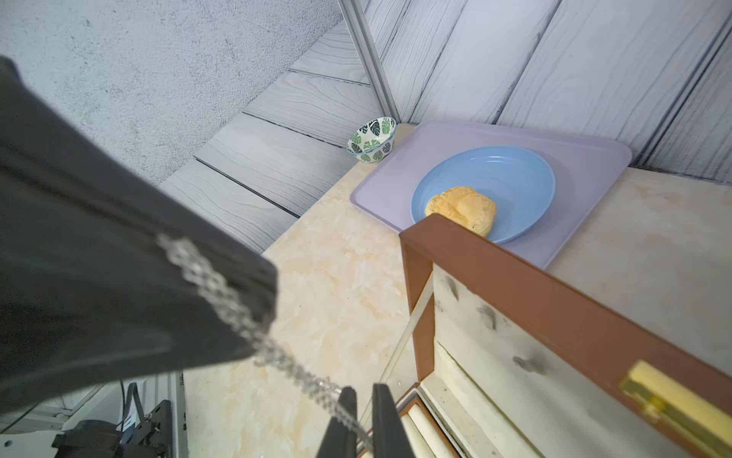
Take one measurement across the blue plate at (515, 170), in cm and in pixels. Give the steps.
Real size ≈ 18.7 cm
Edge pixels: (427, 173), (550, 206)
Size in pixels = √((550 - 427)² + (206 - 173)²) = 127 px
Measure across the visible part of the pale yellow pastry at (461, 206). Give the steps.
Real size ≈ 8.9 cm
Edge pixels: (433, 196), (494, 218)
Size in pixels = √((494 - 433)² + (218 - 196)²) = 65 px
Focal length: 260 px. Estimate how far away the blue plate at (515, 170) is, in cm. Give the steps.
Distance = focal length · real size / size in pixels = 260 · 18.7 / 127 = 38.3 cm
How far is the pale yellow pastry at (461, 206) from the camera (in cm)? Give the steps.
Distance = focal length · real size / size in pixels = 260 · 8.9 / 65 = 35.6 cm
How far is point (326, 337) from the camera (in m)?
0.387
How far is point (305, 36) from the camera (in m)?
0.526
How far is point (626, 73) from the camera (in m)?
0.307
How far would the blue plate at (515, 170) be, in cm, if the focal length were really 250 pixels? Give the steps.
Distance = focal length · real size / size in pixels = 250 · 18.7 / 127 = 36.8 cm
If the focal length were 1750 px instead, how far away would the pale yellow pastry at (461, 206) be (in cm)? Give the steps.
Distance = focal length · real size / size in pixels = 1750 · 8.9 / 65 = 239.6 cm
